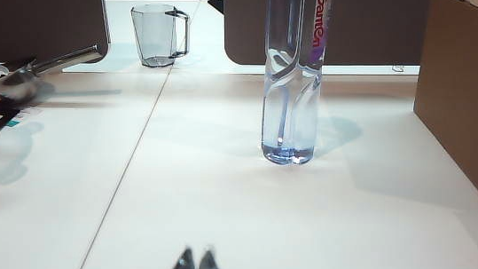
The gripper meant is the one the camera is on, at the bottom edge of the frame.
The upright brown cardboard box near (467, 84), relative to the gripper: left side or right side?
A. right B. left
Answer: A
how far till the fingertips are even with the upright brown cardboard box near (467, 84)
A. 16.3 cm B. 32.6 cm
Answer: B
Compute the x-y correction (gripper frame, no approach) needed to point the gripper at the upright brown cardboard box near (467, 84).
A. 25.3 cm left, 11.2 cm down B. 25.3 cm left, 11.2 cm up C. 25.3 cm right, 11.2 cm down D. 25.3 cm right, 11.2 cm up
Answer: C
